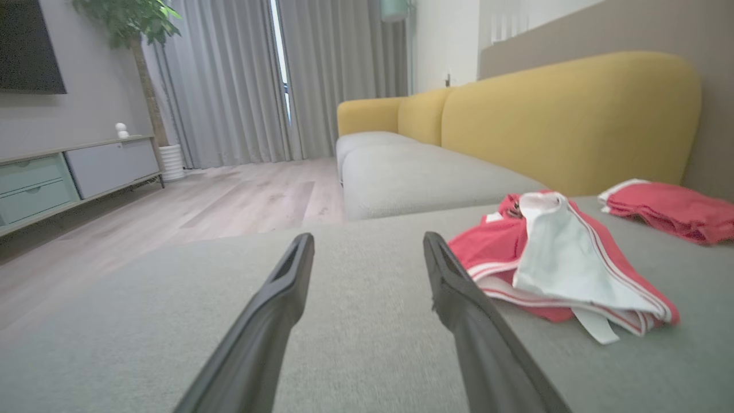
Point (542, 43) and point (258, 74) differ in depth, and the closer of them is point (542, 43).
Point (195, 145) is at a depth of 353 cm.
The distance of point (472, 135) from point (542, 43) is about 50 cm.
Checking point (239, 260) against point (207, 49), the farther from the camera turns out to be point (207, 49).
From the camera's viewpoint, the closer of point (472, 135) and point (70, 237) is point (472, 135).
